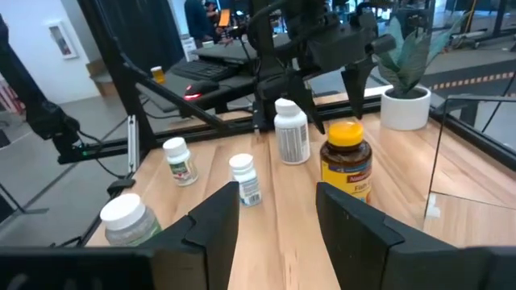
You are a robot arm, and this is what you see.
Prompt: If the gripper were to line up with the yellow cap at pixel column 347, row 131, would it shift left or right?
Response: Right

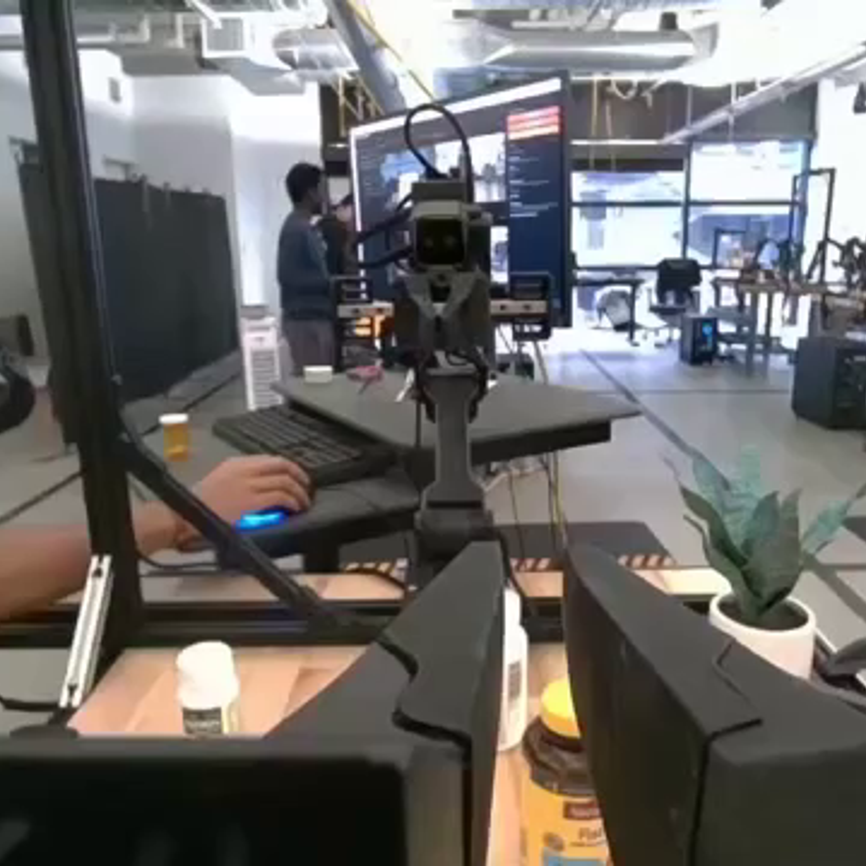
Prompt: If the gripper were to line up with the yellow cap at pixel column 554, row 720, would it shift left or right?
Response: Right

